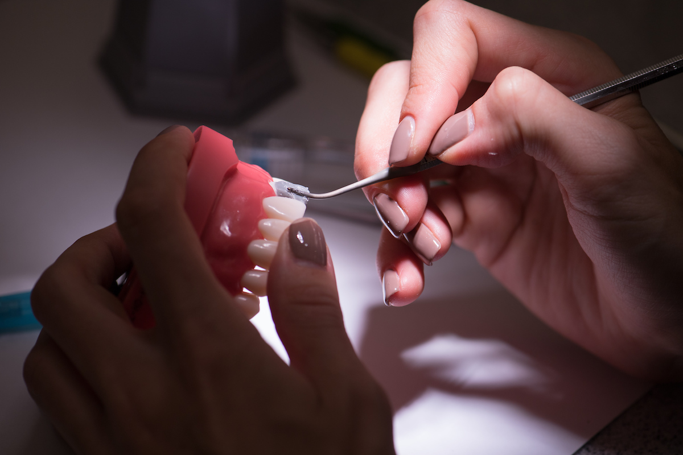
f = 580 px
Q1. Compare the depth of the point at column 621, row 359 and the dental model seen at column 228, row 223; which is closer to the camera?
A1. The dental model seen at column 228, row 223.

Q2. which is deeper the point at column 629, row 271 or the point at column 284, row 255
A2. The point at column 629, row 271.

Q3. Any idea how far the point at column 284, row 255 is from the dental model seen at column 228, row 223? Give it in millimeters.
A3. 18 mm.

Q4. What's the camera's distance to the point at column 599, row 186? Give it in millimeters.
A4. 168 mm.

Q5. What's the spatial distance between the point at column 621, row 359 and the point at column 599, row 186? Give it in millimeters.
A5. 82 mm.

